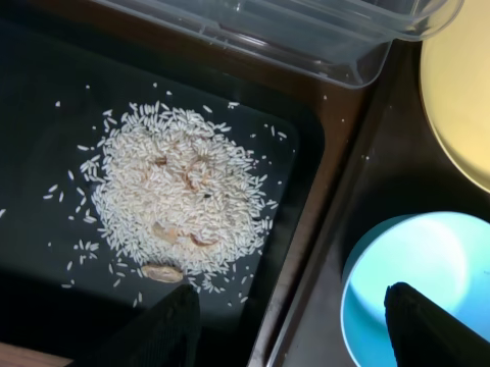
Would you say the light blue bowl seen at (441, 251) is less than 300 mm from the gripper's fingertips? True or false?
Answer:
true
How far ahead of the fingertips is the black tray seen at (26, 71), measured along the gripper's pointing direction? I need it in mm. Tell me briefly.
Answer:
147 mm.
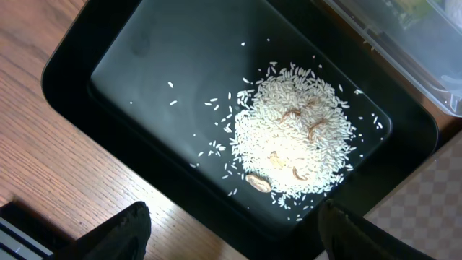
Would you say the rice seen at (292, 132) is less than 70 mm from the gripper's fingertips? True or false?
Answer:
false
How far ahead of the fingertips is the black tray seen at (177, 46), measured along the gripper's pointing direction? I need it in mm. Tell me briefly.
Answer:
148 mm.
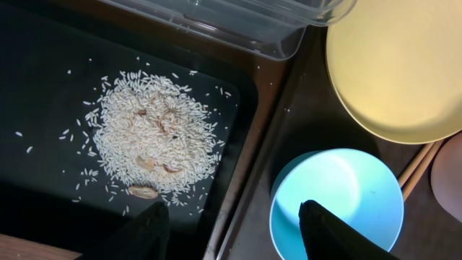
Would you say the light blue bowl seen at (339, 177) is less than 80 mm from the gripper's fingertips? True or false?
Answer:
false
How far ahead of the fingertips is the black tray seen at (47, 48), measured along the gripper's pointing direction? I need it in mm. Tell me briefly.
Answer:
148 mm.
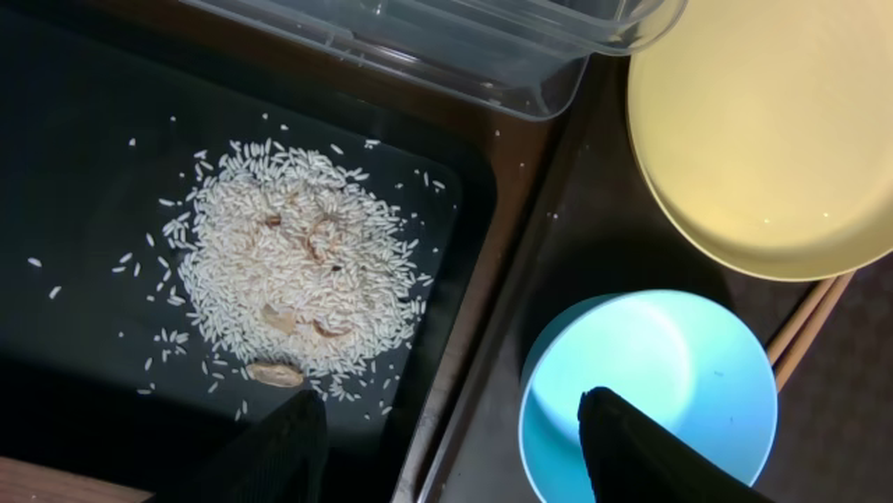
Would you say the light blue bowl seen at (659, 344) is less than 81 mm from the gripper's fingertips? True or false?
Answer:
false
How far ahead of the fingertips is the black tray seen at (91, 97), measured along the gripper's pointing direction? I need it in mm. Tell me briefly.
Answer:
148 mm.
